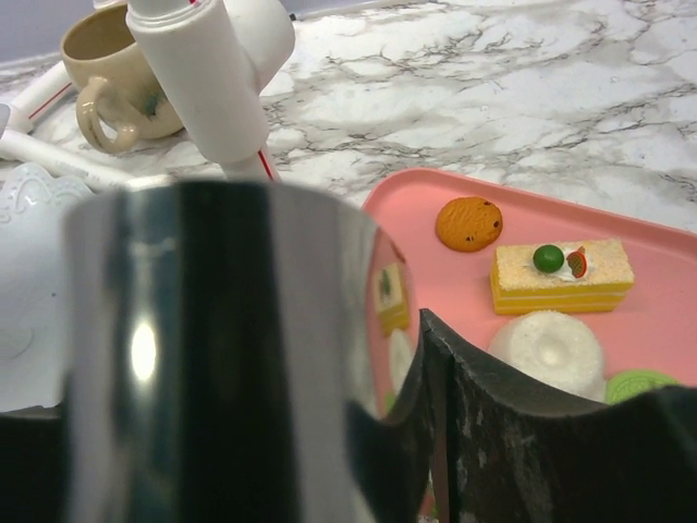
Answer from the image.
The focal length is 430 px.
Input: Next: the white donut at (x=546, y=348) or the cookie at (x=468, y=222), which is closer to the camera?
Output: the white donut
Input: Is the pink tray at (x=653, y=234) farther from the camera than the yellow cake slice at (x=560, y=278)? (Y/N)
Output: Y
Input: distance camera point (x=613, y=277)
(Unit: centimeters)
Output: 21.1 centimeters
Input: Please estimate how far point (x=587, y=231) lies from the white donut at (x=546, y=348). (Unit: centimeters)
Output: 10.0 centimeters
Input: Along the viewing direction, how far away is point (x=260, y=56), in centimeters?
Output: 17.0 centimeters
Input: Between point (x=491, y=342) and point (x=503, y=231), which is nearer the lens?
Output: point (x=491, y=342)
Input: Which sits further from the lens, point (x=587, y=231) or point (x=61, y=195)?
Output: point (x=61, y=195)
